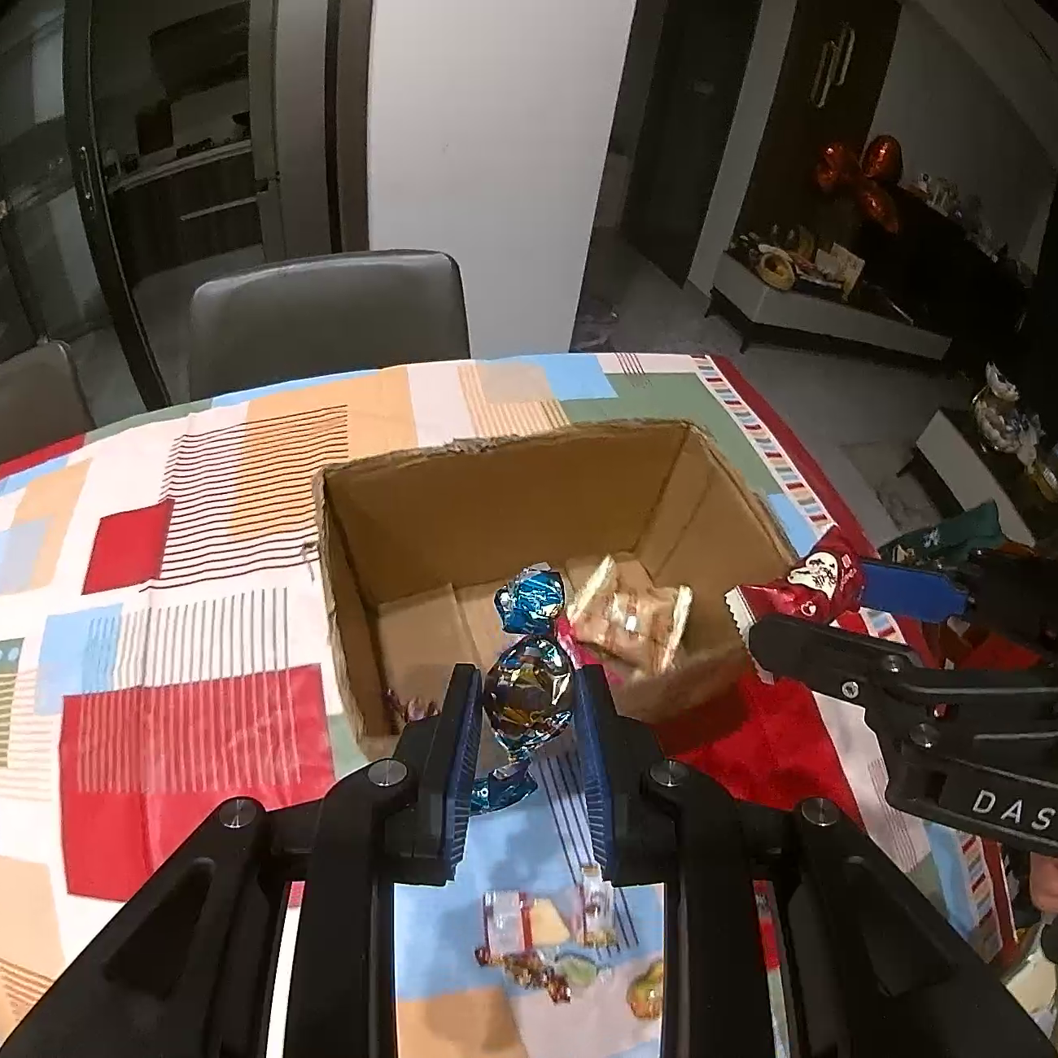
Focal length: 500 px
Where in 3D space is the small sweet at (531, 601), relative to the camera? Use the camera axes x forward, y right, z up and give the answer in centimetres.
12.3, 0.1, -1.2
